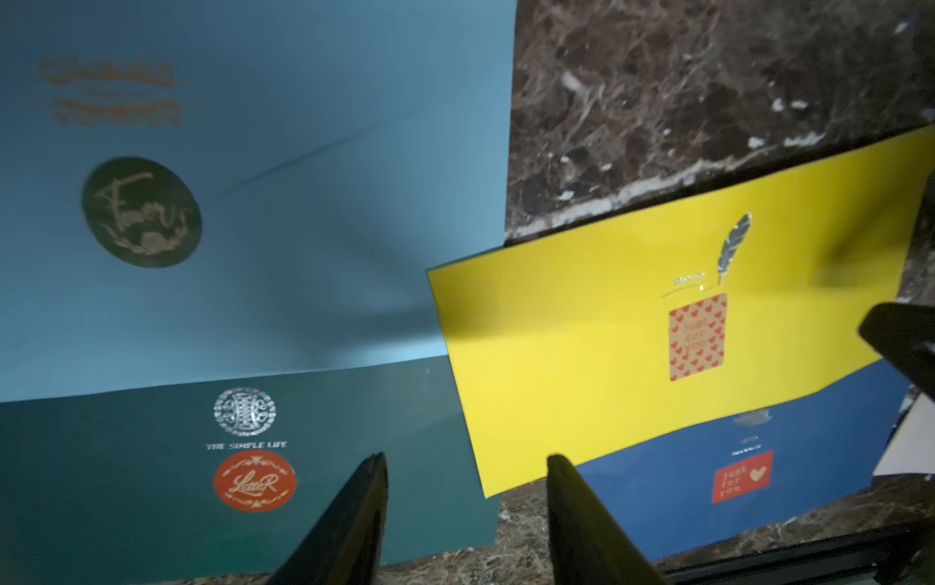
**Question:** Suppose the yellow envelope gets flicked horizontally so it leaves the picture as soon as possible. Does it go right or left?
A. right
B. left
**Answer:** A

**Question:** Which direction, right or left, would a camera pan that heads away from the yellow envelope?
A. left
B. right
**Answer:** A

